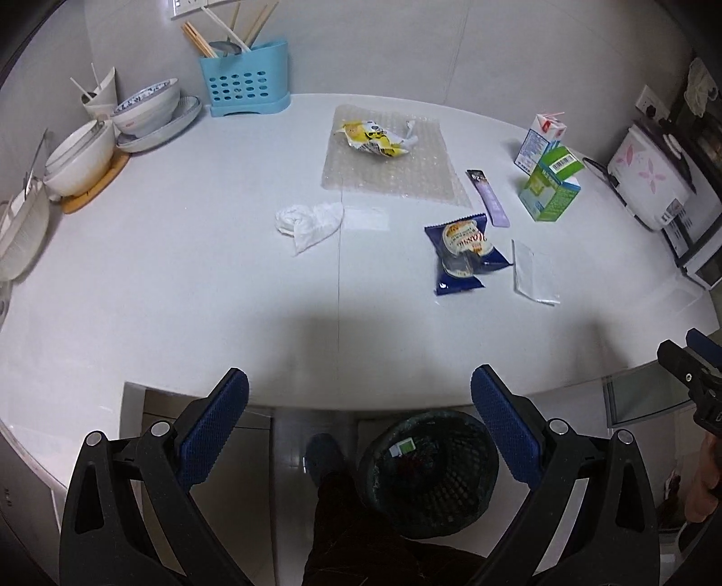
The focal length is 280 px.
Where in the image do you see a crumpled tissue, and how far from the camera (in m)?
[309, 223], 0.249 m

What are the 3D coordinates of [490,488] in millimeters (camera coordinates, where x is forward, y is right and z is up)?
(427, 275, -401)

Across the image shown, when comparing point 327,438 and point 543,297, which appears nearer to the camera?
point 543,297

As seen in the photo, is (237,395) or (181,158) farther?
(181,158)

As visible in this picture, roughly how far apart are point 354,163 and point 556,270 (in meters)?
0.29

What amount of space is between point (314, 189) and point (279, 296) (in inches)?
5.55

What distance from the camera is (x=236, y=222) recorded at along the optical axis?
0.901 feet

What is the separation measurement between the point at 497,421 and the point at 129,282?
0.34 m

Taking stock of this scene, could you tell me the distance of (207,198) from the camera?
291mm

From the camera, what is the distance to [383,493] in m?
0.44

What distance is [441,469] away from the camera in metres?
0.63

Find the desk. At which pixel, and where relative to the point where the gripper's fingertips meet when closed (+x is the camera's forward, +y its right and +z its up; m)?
(181,289), offset (0.102, -0.173, 0.042)

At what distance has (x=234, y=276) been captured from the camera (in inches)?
9.58

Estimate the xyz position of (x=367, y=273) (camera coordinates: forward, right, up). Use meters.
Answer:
(0.255, 0.008, 0.021)

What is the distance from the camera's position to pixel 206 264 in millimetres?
247

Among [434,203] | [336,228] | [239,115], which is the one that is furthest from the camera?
[239,115]

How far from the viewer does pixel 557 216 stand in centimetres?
31.1

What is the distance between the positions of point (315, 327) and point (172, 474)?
0.18m

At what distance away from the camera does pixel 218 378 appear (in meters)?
0.20
